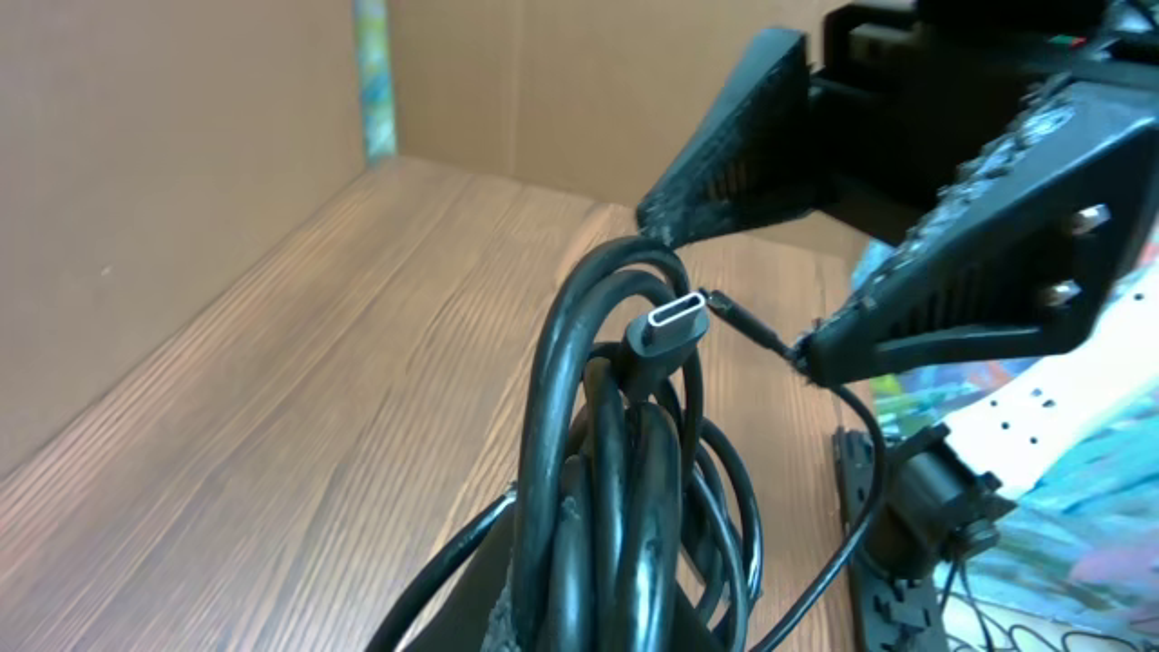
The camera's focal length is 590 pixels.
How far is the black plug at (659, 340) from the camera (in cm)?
10.9
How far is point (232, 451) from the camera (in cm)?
55.7
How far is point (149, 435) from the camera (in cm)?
55.7
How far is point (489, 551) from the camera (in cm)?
7.7
